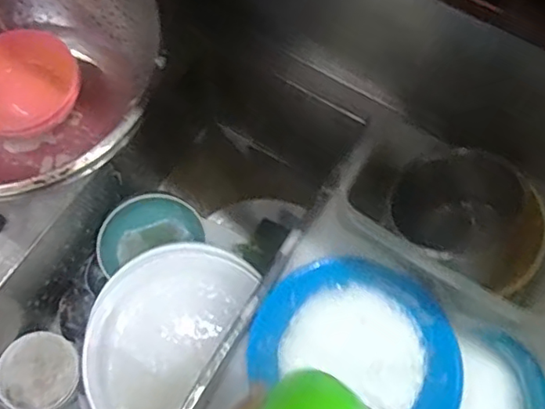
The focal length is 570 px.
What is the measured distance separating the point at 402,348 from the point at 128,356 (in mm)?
335

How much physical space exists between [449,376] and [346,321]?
0.119 meters

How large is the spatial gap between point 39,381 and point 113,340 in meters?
0.100

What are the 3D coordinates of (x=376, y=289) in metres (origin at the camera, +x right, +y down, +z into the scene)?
(0.115, 0.095, 0.656)

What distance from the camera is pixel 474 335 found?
639 mm

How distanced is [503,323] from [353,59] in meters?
0.503

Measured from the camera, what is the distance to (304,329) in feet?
2.154

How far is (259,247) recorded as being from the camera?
80.2 cm

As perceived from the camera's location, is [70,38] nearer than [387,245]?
No

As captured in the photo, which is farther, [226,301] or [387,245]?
[226,301]

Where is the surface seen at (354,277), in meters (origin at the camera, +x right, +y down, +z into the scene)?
(0.091, 0.082, 0.658)

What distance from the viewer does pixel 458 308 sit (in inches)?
24.66

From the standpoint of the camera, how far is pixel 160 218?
80.6 cm

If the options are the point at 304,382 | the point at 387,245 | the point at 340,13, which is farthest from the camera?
the point at 340,13

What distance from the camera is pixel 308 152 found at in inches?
42.13

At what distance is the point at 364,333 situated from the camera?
2.138 feet

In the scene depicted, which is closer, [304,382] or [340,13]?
[304,382]

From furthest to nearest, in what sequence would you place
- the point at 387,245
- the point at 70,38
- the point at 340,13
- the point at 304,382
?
the point at 340,13
the point at 70,38
the point at 387,245
the point at 304,382

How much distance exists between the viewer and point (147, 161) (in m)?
0.847

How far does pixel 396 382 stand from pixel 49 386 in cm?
41.6

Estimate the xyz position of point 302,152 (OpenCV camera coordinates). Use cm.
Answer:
(5.3, -9.9, 106.8)

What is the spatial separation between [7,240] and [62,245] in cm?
7.6

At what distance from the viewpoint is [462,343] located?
0.641 meters
